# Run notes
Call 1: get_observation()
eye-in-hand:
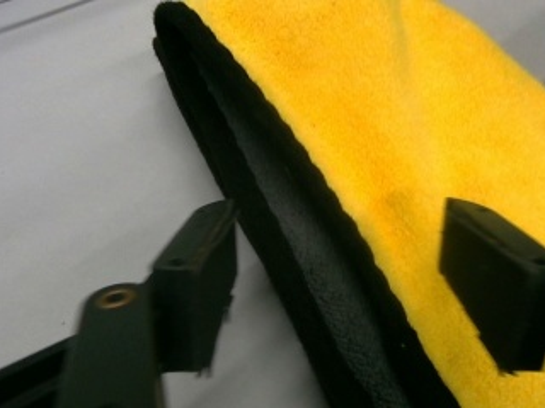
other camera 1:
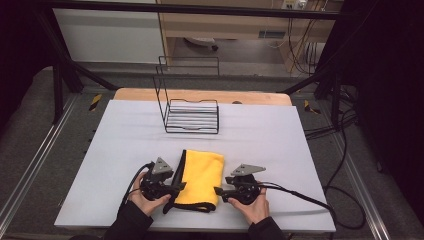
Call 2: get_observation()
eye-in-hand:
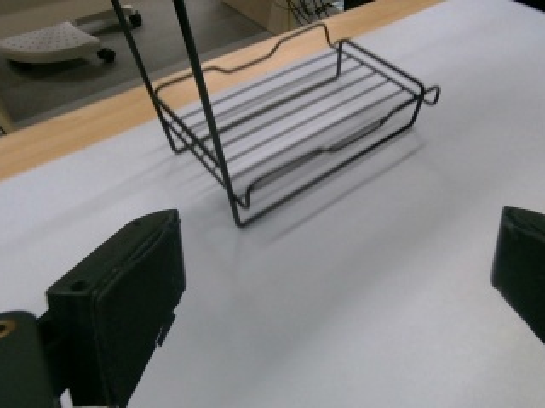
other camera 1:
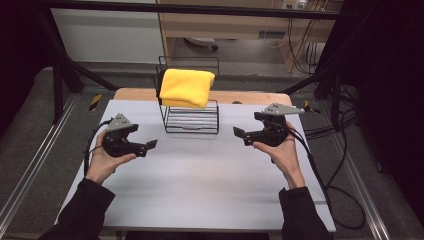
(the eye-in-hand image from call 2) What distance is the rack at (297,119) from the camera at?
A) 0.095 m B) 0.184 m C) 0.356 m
C
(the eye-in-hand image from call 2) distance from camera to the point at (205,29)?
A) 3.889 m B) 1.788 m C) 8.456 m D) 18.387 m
B
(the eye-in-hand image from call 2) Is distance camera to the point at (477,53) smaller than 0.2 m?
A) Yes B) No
B
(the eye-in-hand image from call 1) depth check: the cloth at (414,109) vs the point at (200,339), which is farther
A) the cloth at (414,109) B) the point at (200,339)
A
